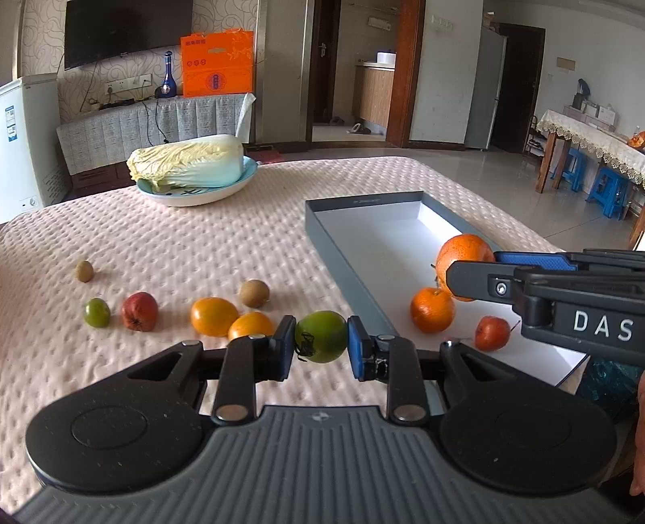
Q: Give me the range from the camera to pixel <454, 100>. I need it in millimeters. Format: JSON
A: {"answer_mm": 2521}
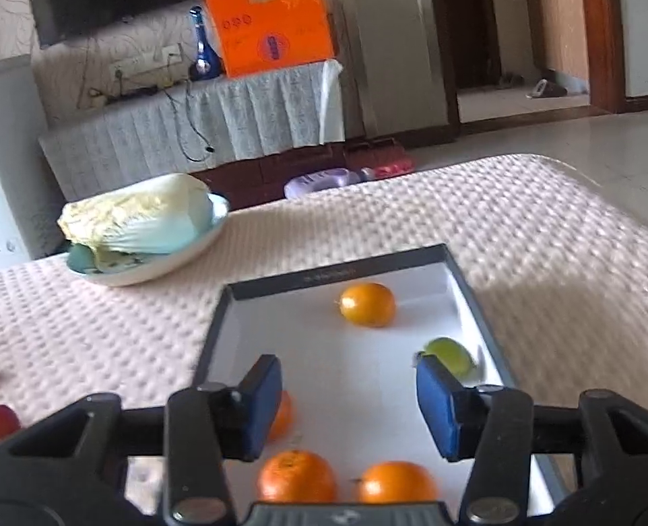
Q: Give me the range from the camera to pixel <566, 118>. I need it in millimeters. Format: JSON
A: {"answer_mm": 2302}
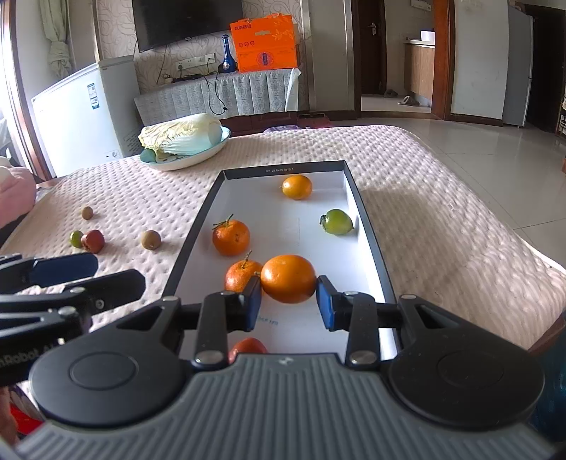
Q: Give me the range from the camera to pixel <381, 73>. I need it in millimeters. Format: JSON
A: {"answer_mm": 2882}
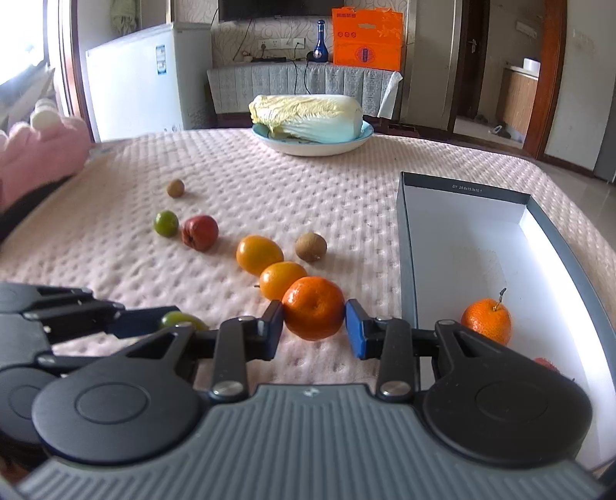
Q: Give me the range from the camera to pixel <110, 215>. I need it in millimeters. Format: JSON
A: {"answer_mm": 297}
